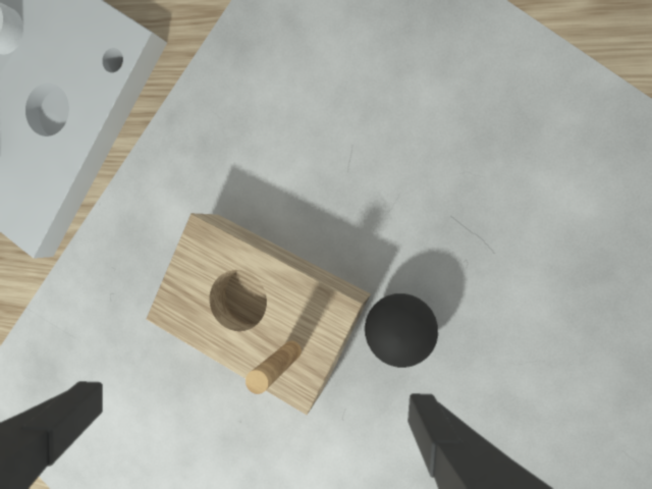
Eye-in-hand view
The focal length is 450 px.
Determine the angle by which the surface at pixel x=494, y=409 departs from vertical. approximately 90°
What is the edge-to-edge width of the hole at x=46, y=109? approximately 35 mm
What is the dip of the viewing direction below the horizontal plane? approximately 77°
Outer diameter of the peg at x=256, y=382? approximately 11 mm
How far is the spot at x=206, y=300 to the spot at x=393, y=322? approximately 107 mm
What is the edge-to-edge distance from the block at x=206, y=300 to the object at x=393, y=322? approximately 4 mm
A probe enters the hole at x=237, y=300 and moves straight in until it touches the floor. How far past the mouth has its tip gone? approximately 21 mm
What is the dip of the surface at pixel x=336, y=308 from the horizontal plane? approximately 0°
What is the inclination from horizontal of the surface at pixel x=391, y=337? approximately 10°
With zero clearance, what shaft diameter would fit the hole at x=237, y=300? approximately 35 mm
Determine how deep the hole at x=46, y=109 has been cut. approximately 11 mm
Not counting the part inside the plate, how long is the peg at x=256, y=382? approximately 51 mm
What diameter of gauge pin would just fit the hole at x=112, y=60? approximately 15 mm
